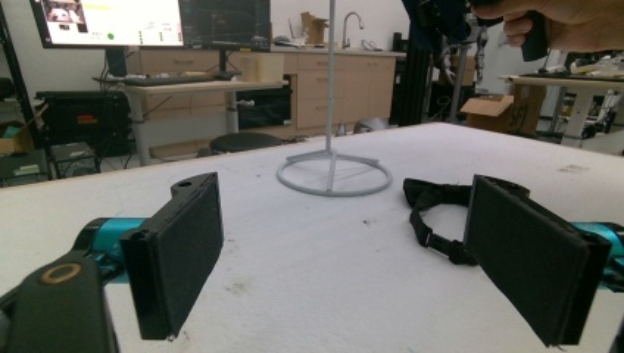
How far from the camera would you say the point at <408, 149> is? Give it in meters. Approx. 0.508 m
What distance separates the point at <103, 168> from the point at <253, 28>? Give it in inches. Approx. 56.1 in
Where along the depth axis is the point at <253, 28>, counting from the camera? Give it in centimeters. Approx. 193.2 cm
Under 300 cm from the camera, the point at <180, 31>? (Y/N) Y
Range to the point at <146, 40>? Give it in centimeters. Approx. 152.8 cm
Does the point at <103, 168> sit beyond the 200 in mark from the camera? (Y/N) N
